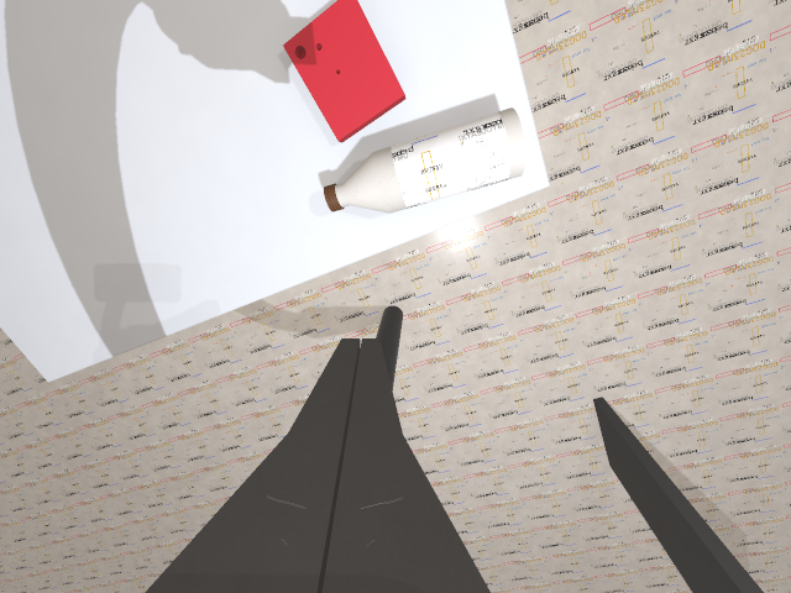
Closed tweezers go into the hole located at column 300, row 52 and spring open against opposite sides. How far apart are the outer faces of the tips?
12mm
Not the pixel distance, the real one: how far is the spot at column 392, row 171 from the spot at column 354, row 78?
115mm
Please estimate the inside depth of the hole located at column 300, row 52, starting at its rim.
16mm
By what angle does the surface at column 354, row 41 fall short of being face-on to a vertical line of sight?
0°
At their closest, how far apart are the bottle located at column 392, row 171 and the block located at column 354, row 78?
34mm
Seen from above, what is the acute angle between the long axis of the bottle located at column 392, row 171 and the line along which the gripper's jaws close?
17°
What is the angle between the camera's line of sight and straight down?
21°
